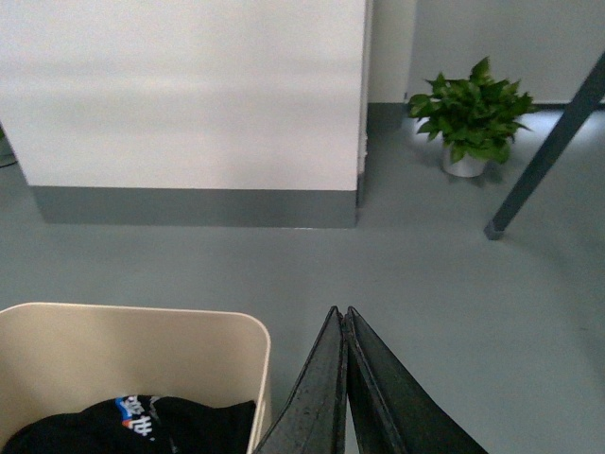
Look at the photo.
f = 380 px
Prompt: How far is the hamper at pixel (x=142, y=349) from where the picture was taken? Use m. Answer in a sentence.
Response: From the lens, the hamper at pixel (x=142, y=349) is about 0.501 m away.

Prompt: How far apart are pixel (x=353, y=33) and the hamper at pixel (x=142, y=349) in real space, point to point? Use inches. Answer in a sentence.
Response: The estimated distance from the hamper at pixel (x=142, y=349) to pixel (x=353, y=33) is 26.7 in.

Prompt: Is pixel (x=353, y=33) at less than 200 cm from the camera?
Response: yep

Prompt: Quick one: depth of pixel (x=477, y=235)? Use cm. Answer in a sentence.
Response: Along the camera's viewing axis, pixel (x=477, y=235) is 99.0 cm out.

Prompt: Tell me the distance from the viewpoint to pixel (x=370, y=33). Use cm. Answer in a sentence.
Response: In camera coordinates, pixel (x=370, y=33) has a depth of 78.7 cm.

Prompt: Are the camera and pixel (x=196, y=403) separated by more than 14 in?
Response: yep

